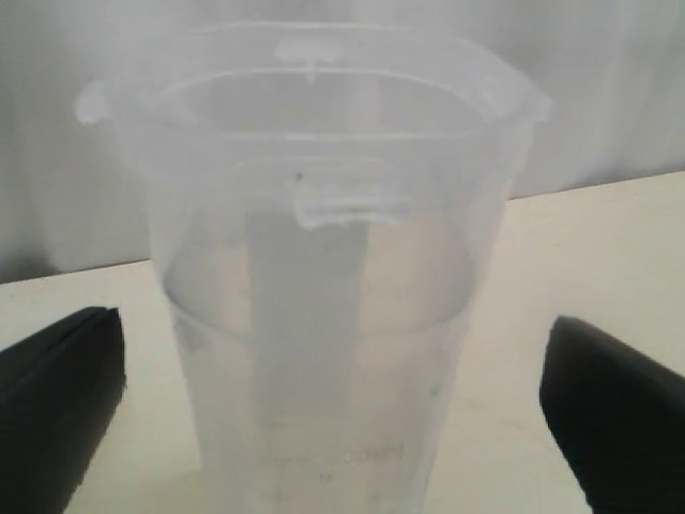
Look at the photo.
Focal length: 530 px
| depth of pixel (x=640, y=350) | 28.0 centimetres |
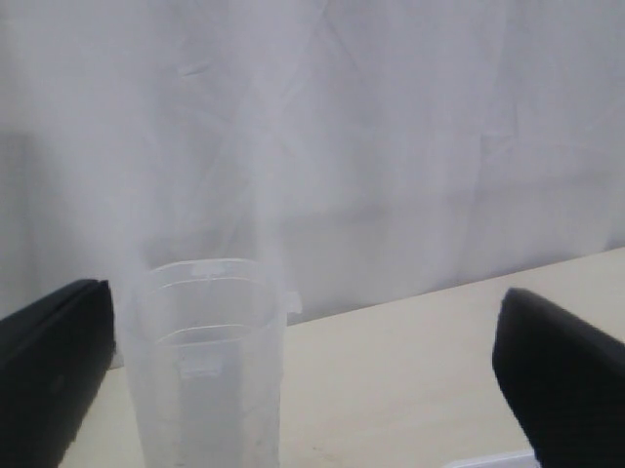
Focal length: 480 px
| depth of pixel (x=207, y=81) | 39.0 centimetres |
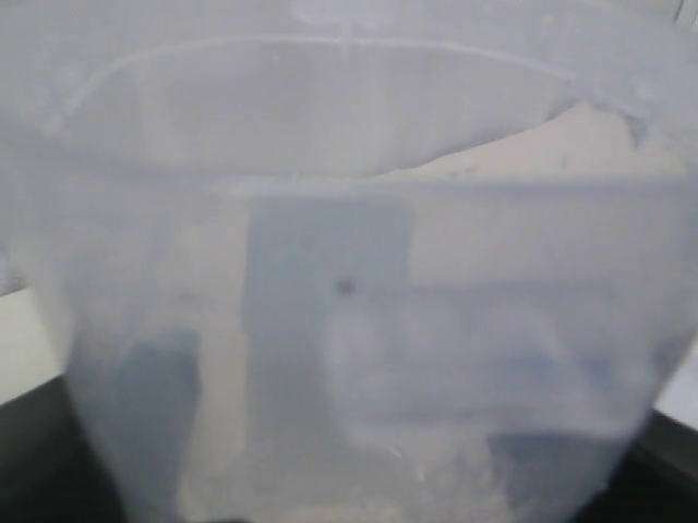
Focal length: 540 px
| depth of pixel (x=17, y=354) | 30.2 centimetres |
